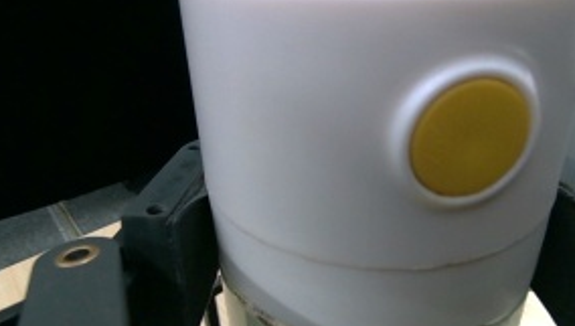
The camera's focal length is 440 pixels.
1. Which one's further back, the point at (535, 322) or the point at (63, 215)? Answer in JSON.
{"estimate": "point at (63, 215)"}
2. Which one's further back, the point at (539, 322) or the point at (25, 235)? Answer in JSON.
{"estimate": "point at (25, 235)"}
3. Checking: how far is the point at (535, 322) from the point at (47, 231)? Give it in meters. Answer in JSON.
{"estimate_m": 1.49}
4. Depth reading at the point at (5, 250)? Give it in meters. Answer in JSON.
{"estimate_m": 1.44}
